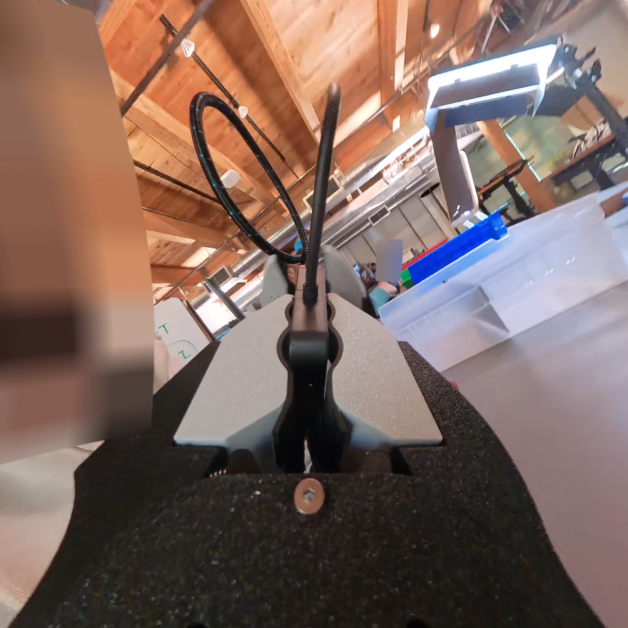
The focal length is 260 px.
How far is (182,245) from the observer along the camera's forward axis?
482.1 centimetres

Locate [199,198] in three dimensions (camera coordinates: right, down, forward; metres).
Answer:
(-1.778, -1.793, 4.097)

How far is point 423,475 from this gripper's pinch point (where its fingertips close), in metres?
0.101

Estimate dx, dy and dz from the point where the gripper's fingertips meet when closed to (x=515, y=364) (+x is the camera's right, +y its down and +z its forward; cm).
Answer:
(21.0, 6.1, 12.7)

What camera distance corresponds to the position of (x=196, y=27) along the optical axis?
7.045 ft

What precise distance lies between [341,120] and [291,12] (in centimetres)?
199.5

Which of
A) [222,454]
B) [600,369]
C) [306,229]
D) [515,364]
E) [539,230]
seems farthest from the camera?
[306,229]

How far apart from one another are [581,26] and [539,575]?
266.23 inches

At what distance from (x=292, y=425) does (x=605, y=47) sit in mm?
6684

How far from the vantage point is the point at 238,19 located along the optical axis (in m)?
2.285

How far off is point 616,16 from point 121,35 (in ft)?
20.271

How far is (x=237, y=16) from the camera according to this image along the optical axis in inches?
88.76

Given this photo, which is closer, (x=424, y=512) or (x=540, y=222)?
(x=424, y=512)

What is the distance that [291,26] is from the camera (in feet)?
8.476

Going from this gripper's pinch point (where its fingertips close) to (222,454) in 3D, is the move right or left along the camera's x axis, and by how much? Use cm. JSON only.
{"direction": "left", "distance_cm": 2.0}

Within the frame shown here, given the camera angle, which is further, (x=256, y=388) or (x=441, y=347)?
(x=441, y=347)

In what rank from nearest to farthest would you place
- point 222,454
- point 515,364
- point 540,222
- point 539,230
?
point 222,454, point 515,364, point 539,230, point 540,222

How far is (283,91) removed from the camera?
10.466 ft

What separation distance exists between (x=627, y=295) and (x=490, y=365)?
14.5 cm

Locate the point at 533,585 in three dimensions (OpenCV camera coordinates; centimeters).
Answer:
(3.4, 4.2, 4.1)

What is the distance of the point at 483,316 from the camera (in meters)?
0.330

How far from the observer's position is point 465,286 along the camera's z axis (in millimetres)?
324

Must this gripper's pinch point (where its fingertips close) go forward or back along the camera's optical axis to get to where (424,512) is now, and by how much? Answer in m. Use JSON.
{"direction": "back", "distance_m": 0.097}

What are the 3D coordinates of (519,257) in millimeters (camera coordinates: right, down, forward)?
(239, -65, 306)

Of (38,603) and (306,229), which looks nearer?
(38,603)

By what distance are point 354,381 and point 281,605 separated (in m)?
0.050

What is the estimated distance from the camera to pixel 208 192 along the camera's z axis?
403.9 centimetres
